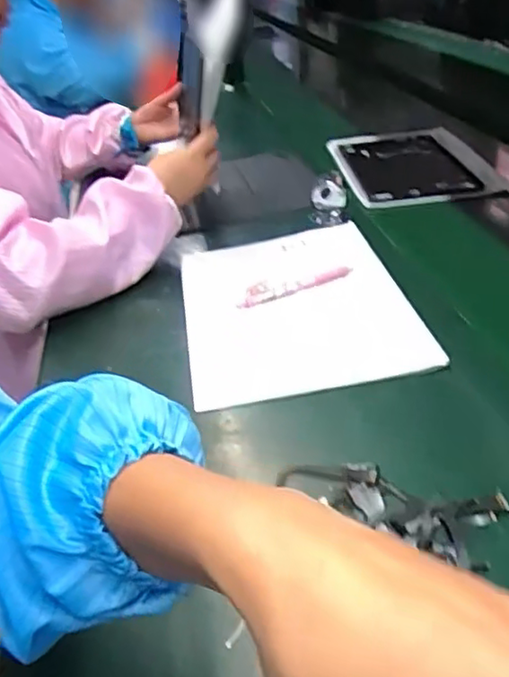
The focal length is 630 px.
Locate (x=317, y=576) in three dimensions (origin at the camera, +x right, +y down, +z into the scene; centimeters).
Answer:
(1.7, 6.5, 17.6)

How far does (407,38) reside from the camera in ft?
8.082

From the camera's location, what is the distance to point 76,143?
1108mm

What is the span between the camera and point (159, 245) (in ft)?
2.341

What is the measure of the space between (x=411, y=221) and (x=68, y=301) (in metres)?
0.436

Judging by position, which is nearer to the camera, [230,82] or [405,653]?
[405,653]

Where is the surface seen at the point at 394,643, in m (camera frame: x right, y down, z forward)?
(0.034, 0.075, 0.158)

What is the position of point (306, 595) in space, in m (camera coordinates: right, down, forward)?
(0.014, 0.069, 0.172)

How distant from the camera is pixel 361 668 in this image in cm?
15.9

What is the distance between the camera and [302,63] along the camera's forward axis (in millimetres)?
2597

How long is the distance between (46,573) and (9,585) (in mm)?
19

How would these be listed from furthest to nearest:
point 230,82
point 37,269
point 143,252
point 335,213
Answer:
point 230,82 → point 335,213 → point 143,252 → point 37,269

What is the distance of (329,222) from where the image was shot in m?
0.820

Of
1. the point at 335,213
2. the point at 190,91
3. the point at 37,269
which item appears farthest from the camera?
the point at 190,91

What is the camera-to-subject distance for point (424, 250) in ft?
2.335

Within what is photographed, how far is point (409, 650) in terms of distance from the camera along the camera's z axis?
0.156 m

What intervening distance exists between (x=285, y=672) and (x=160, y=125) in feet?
3.286

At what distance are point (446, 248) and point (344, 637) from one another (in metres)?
0.595

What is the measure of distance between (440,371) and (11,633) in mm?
374

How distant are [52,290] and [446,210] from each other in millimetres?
497

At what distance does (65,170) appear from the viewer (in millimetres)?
1122

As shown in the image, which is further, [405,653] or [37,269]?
[37,269]

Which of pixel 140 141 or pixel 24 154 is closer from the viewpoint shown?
pixel 24 154
